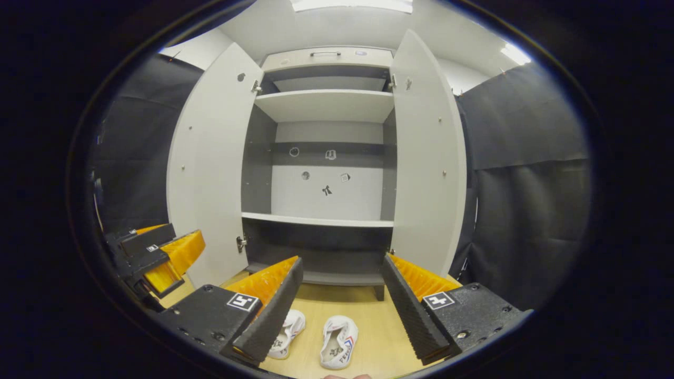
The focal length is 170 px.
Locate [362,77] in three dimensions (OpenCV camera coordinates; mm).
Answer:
(99, -543, 533)

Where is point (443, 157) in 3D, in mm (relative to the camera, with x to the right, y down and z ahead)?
(167, -65, 225)

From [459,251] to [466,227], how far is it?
21.6cm

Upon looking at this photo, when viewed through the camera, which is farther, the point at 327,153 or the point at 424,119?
the point at 327,153

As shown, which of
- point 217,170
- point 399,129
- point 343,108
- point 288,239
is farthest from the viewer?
point 288,239

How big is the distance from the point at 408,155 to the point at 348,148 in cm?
39.2

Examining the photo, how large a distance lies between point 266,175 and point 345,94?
0.48 m

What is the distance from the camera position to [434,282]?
0.281ft

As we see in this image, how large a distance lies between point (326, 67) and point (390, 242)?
0.75 metres

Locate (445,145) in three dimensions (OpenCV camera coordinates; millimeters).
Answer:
(168, -86, 216)

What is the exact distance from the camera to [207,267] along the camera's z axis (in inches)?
10.95

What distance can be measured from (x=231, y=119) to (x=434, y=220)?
22.21 inches

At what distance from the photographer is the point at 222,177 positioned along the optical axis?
0.38 metres

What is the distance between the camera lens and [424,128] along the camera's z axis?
0.28m

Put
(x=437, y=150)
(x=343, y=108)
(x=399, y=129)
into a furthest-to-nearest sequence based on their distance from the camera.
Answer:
(x=343, y=108)
(x=399, y=129)
(x=437, y=150)

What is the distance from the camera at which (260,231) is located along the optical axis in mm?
595

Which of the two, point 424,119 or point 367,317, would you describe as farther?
point 367,317

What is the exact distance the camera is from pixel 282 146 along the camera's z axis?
29.10 inches

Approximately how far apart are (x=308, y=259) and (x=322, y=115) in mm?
665

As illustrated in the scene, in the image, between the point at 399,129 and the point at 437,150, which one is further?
the point at 399,129

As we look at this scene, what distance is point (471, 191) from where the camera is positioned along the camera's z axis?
0.93 m

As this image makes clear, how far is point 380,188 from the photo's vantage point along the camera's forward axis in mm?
725

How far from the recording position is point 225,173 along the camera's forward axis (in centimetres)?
38.4
